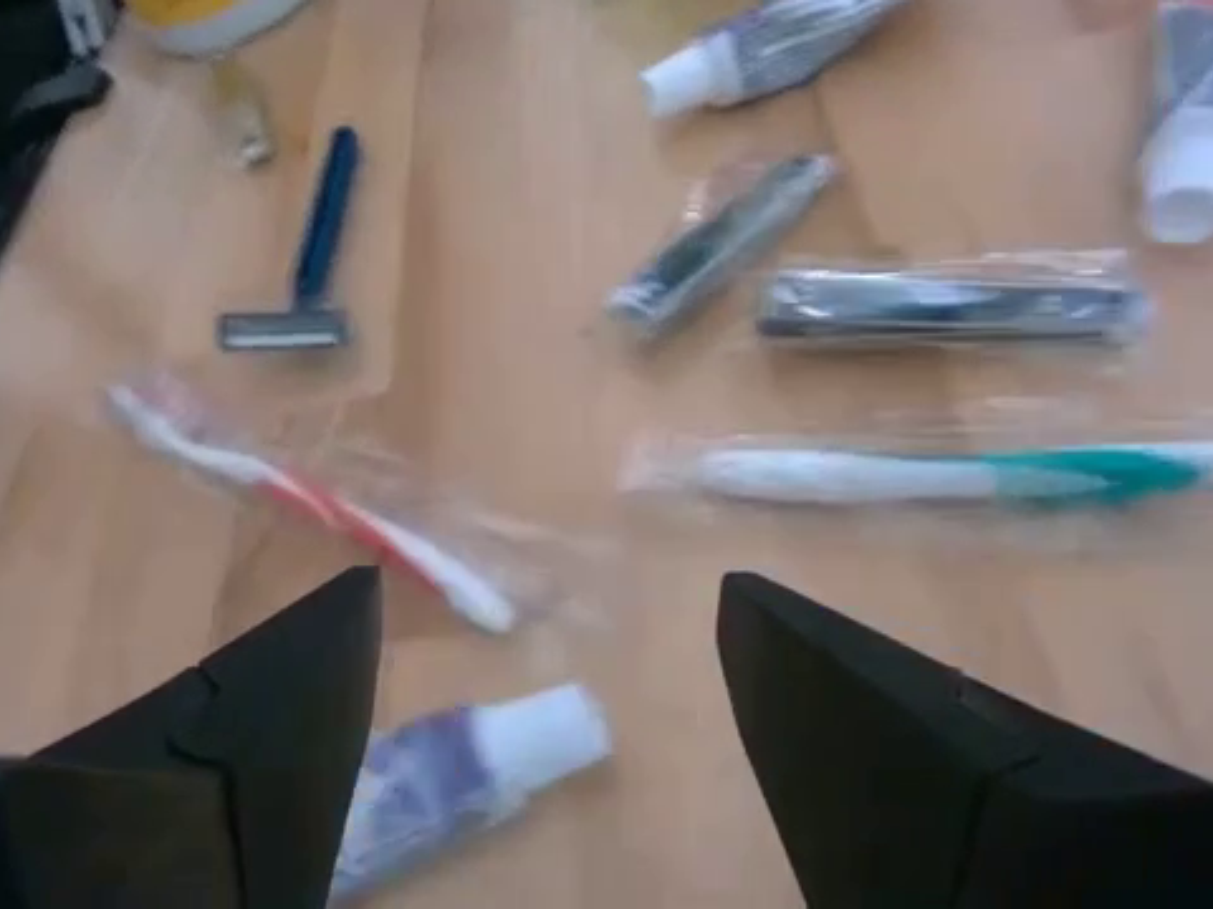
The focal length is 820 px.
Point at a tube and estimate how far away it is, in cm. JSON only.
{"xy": [446, 758], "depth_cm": 15.6}
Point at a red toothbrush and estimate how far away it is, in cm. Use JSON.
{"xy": [309, 506], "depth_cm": 21.9}
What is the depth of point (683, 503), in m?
0.189
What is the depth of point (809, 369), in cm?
19.9
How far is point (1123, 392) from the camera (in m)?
0.172
